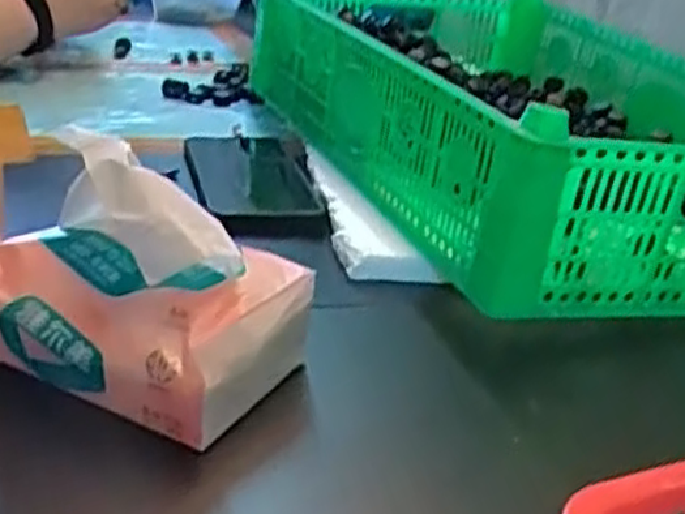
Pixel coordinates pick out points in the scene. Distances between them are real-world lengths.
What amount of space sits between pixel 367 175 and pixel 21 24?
1.413 feet

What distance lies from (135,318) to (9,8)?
566 mm

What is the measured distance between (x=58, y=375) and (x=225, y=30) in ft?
2.998

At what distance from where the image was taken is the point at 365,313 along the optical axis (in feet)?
1.786

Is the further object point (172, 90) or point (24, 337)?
point (172, 90)

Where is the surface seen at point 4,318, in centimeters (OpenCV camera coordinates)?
(-14.9, 2.7, 42.3)

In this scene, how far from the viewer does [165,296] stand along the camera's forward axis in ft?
1.357

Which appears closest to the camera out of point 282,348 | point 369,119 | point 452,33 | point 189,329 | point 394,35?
point 189,329

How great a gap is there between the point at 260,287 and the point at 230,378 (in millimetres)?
43

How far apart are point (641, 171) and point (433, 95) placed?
0.418 ft

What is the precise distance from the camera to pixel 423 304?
1.855ft

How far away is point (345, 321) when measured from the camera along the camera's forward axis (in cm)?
53.1

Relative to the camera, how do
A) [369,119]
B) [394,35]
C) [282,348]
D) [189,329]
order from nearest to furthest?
1. [189,329]
2. [282,348]
3. [369,119]
4. [394,35]

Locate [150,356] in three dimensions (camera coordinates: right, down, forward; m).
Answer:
(-0.079, 0.041, 0.398)

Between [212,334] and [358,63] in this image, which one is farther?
[358,63]

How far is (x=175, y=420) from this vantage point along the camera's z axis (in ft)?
1.327

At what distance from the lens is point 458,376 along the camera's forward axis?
0.495 metres

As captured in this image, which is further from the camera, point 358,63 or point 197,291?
point 358,63

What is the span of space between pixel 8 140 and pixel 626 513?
0.681m

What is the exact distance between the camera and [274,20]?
834mm

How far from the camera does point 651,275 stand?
555 millimetres

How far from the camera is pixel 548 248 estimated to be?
0.514 m

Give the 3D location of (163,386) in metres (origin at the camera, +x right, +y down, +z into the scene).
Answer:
(-0.074, 0.054, 0.400)
